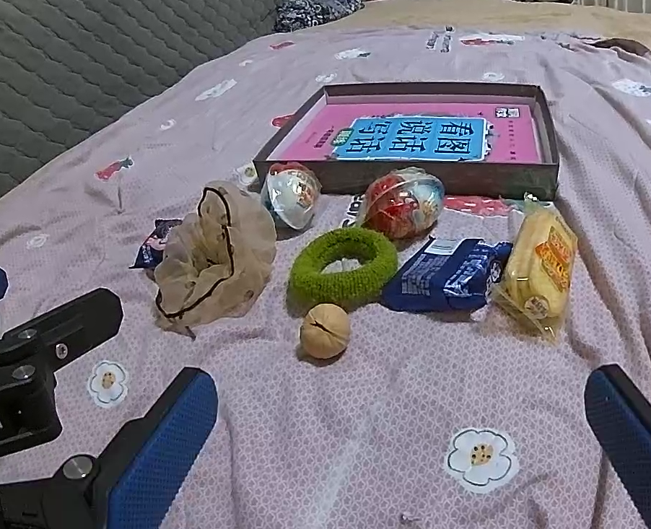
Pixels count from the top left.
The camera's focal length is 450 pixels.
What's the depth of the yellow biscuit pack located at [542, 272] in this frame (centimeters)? 23.7 cm
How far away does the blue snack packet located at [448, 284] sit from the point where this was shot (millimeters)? 256 mm
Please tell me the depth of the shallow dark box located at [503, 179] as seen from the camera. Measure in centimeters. 37.1 cm
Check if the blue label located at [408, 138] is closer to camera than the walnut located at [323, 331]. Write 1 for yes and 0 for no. 0
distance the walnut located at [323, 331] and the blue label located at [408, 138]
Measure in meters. 0.316 m
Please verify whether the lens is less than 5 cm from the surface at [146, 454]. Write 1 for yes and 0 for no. 0
